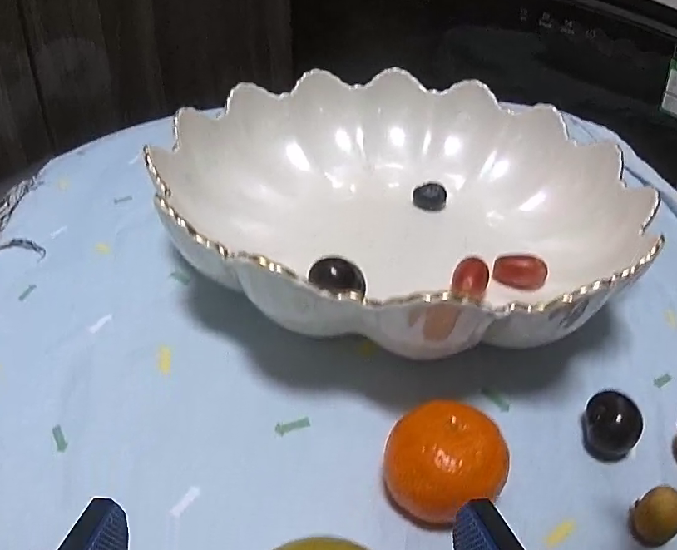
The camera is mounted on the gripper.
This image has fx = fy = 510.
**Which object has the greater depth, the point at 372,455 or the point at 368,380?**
Of the point at 372,455 and the point at 368,380, the camera is farther from the point at 368,380.

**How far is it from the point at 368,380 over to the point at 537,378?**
The vector from the point at 368,380 to the point at 537,378 has a length of 81 mm.

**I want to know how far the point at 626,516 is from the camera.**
Measured from the camera, the point at 626,516 is 165 mm away.

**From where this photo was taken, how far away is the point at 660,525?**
The camera sees the point at 660,525 at a depth of 148 mm.

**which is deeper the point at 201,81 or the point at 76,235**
For the point at 201,81 versus the point at 76,235, the deeper object is the point at 201,81.

